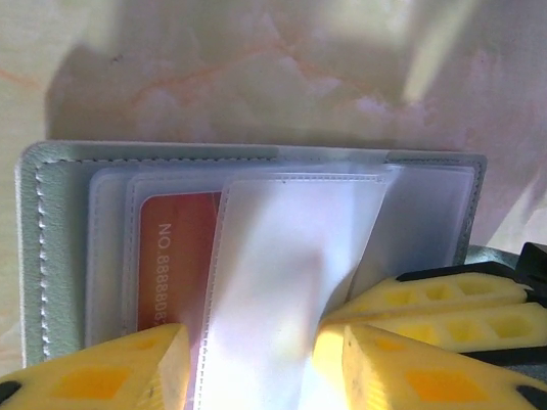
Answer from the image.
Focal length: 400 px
In the actual world, the card holder seen at <54, 257> is how far from the red-orange credit card seen at <176, 257>? Give it in cm. Reply in plain English.

A straight line from the card holder seen at <54, 257> to the red-orange credit card seen at <176, 257> would be 2.4 cm long.

Quick one: depth of pixel <256, 84>? Give it in cm. Reply in plain English.

The estimated depth of pixel <256, 84> from the camera is 9.8 cm.

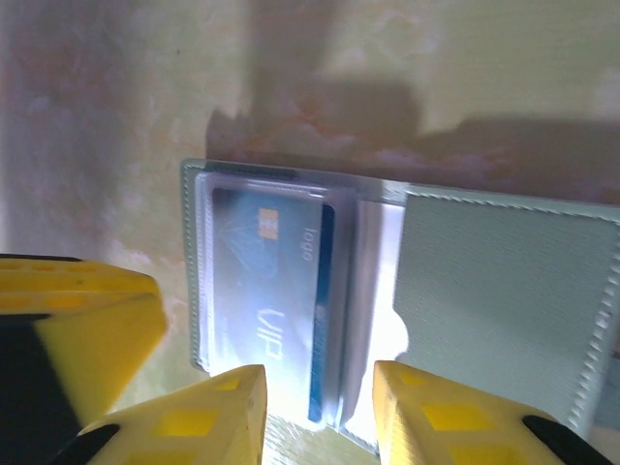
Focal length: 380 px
In the actual world, pixel <273, 234> is how far from the grey panel seen at <494, 291>? Give it in cm. Reply in plain English.

A straight line from pixel <273, 234> to the grey panel seen at <494, 291> would be 7.5 cm long.

Quick one: depth of the grey panel seen at <494, 291>? Give it in cm. Reply in plain English.

The estimated depth of the grey panel seen at <494, 291> from the camera is 10.9 cm.

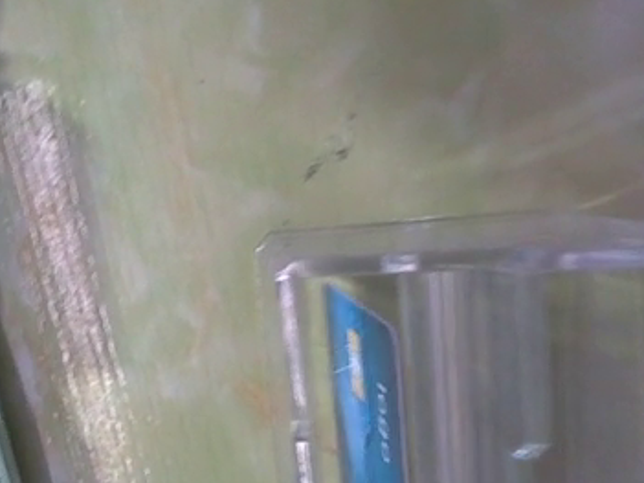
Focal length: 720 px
In the actual world, pixel <160, 384> is how far from pixel <358, 186>? Give it in cm. Reply in plain English.

A straight line from pixel <160, 384> to pixel <358, 186> would be 6.2 cm long.

Quick one: depth of pixel <358, 186>? Give it in cm. Reply in plain English.

The estimated depth of pixel <358, 186> from the camera is 14.5 cm.

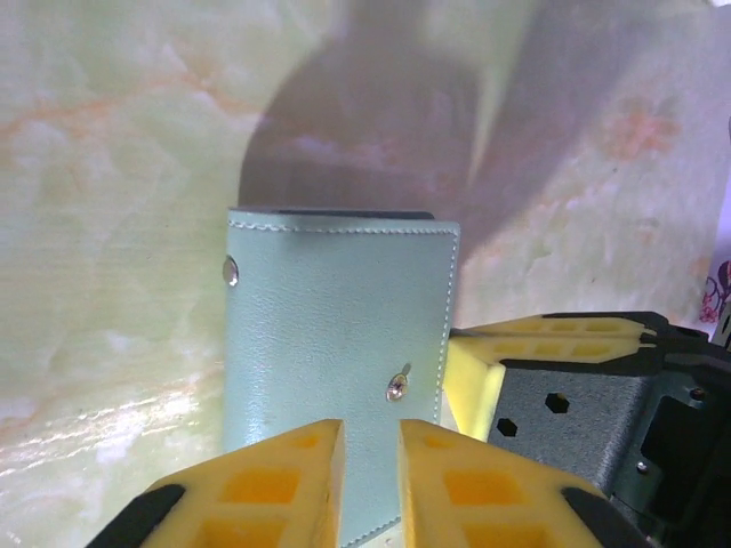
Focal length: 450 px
In the actual world, pixel <278, 255> is how far from the holder seen at <331, 331>? Give it in cm. Reply in plain English.

A straight line from pixel <278, 255> to the holder seen at <331, 331> would be 2.7 cm long.

Quick one: depth of the holder seen at <331, 331>? Give it in cm. Reply in plain English.

The estimated depth of the holder seen at <331, 331> from the camera is 12.1 cm.

